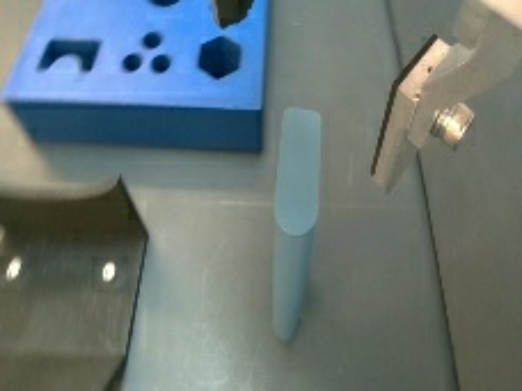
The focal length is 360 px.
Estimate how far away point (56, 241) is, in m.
0.296
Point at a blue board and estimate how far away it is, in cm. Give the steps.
Position in the image: (124, 46)
Endpoints: (36, 23), (267, 35)
Span in pixels = sqrt((267 - 36)^2 + (35 - 23)^2) = 231 px
Actual span: about 22.6 cm
Distance from the camera = focal length * actual span / span in pixels = 360 * 22.6 / 231 = 35.2 cm
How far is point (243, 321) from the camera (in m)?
0.282
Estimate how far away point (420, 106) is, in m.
0.121
